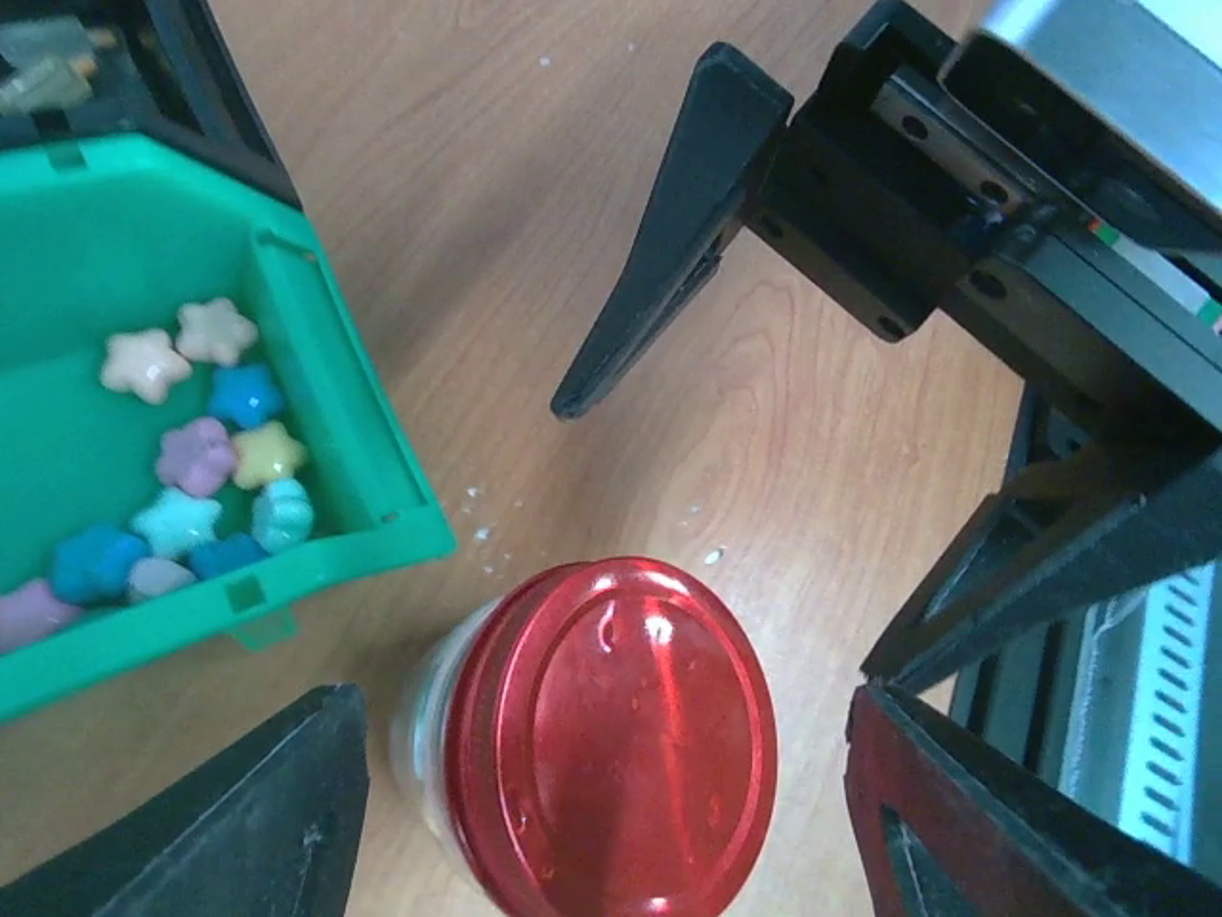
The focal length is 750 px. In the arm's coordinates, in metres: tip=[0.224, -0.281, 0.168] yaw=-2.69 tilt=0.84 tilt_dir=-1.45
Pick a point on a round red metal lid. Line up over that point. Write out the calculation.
Round red metal lid: at (613, 730)
Going straight down, the gripper lands at: (561, 731)
Gap right in the image ≈ 0.010 m
Gap up in the image ≈ 0.000 m
Image right, in the arm's axes = (cos(yaw), sin(yaw)) = (cos(-2.69), sin(-2.69)) = (-0.900, -0.436)
Image up, in the arm's axes = (-sin(yaw), cos(yaw)) = (0.436, -0.900)
Move = gap right · image right + gap up · image up = 0.010 · (-0.900, -0.436) + 0.000 · (0.436, -0.900) = (-0.009, -0.004) m
Target = tip + move = (0.224, -0.281) + (-0.009, -0.004) = (0.215, -0.285) m
Distance to move = √((-0.009)² + (-0.004)²) = 0.010 m
Lined up to begin with (within 0.02 m)? 0.010 < 0.02, so yes
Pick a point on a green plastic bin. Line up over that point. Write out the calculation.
Green plastic bin: at (121, 230)
Going straight down, the gripper lands at: (561, 731)
Gap right in the image ≈ -0.100 m
Gap up in the image ≈ 0.123 m
Image right, in the arm's axes = (cos(yaw), sin(yaw)) = (cos(-2.69), sin(-2.69)) = (-0.900, -0.436)
Image up, in the arm's axes = (-sin(yaw), cos(yaw)) = (0.436, -0.900)
Move = gap right · image right + gap up · image up = -0.100 · (-0.900, -0.436) + 0.123 · (0.436, -0.900) = (0.144, -0.067) m
Target = tip + move = (0.224, -0.281) + (0.144, -0.067) = (0.368, -0.348) m
Distance to move = √(0.144² + (-0.067)²) = 0.159 m
Lined up to begin with (within 0.02 m)? 0.159 ≥ 0.02, so no
